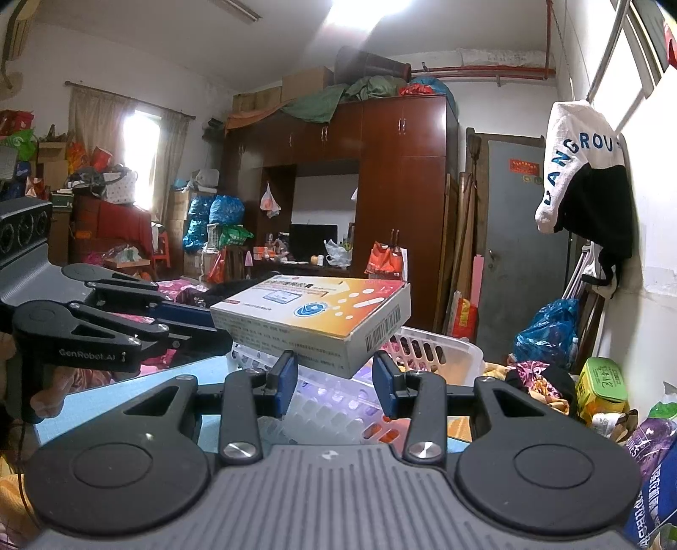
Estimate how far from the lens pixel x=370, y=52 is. 2.78 m
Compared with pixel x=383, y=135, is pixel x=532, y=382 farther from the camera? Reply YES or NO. NO
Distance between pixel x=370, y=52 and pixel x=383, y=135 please 1.30 m
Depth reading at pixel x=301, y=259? 3.19 m
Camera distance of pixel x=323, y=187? 3.38 m
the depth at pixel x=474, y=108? 2.54 m
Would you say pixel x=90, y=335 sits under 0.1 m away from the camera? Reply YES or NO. NO
